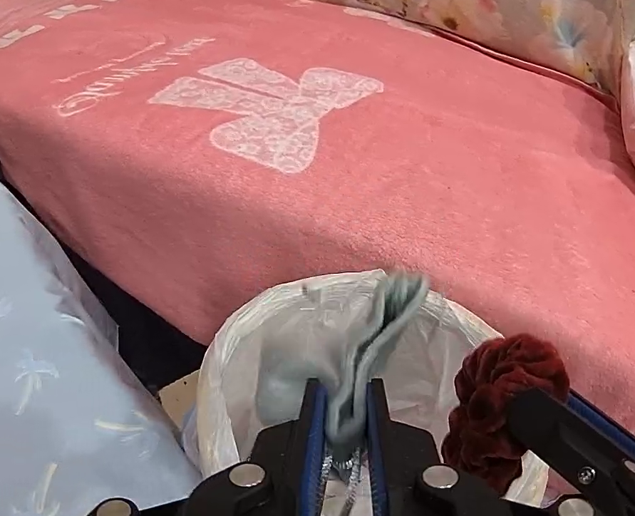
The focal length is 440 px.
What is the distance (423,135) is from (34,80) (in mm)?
510

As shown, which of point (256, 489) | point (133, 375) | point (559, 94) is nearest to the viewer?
point (256, 489)

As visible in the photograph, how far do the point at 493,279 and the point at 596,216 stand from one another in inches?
8.24

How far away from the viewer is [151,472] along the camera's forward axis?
0.747ft

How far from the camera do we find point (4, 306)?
0.29m

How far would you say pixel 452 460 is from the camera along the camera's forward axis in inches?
5.38

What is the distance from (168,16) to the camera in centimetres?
67.9

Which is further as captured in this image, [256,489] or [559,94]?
[559,94]

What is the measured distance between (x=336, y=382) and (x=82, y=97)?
48.2 cm

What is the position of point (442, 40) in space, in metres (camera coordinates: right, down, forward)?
(0.238, -0.430, 0.763)

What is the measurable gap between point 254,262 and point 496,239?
22.2 cm

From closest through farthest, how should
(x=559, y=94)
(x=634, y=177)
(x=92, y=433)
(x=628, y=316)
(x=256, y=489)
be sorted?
(x=256, y=489) < (x=92, y=433) < (x=628, y=316) < (x=634, y=177) < (x=559, y=94)

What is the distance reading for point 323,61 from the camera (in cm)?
58.6

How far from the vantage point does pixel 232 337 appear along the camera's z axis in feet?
0.94

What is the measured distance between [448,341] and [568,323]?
106 millimetres

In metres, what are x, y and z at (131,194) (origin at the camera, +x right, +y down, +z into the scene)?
(-0.192, -0.066, 0.422)

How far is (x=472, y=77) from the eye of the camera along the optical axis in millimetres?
645

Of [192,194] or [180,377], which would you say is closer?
[192,194]

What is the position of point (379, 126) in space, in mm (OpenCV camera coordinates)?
(68, -149, 476)

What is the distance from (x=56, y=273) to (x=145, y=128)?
16.6cm

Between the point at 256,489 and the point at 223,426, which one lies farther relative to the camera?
the point at 223,426

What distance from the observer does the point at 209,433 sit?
233 millimetres

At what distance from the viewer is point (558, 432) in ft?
0.34
